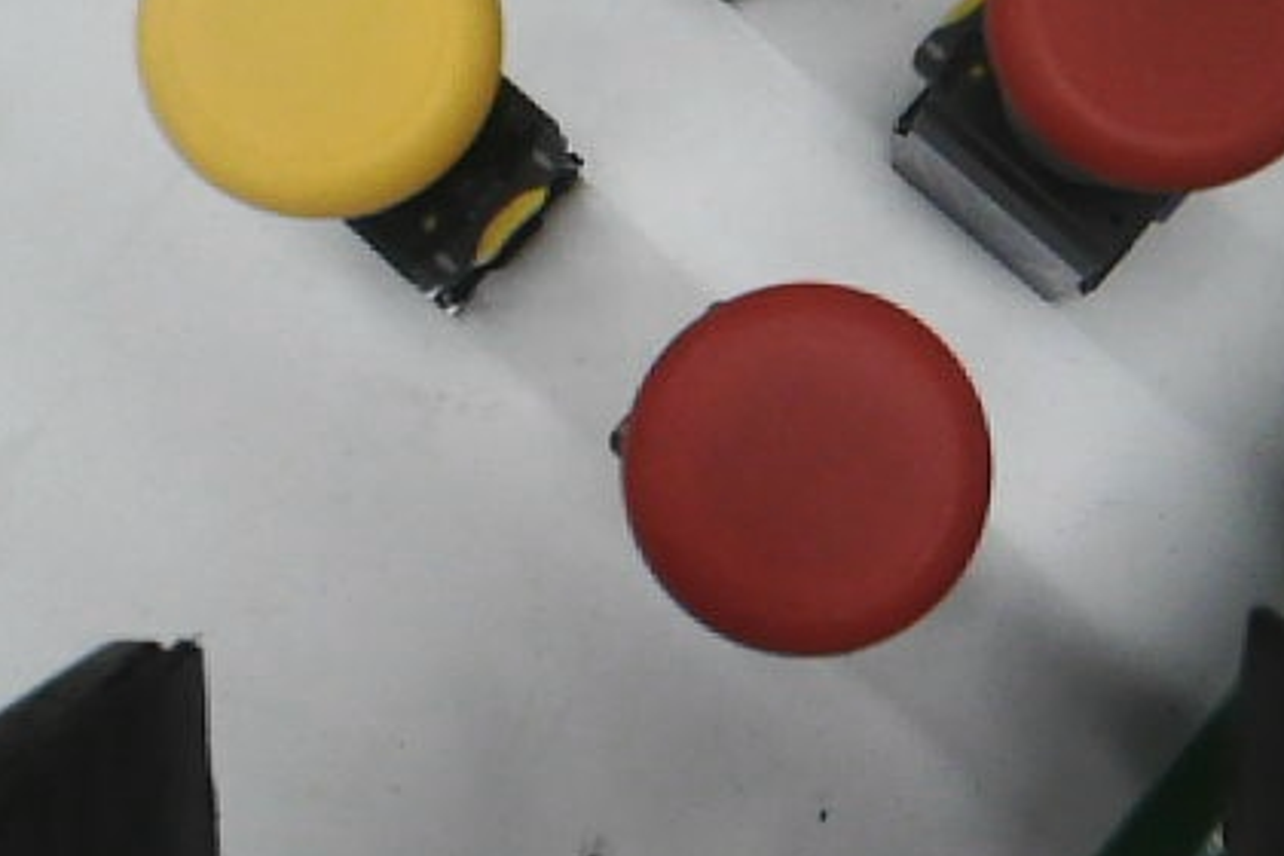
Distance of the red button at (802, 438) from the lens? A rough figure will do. 15 centimeters.
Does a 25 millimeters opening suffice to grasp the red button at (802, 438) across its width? No.
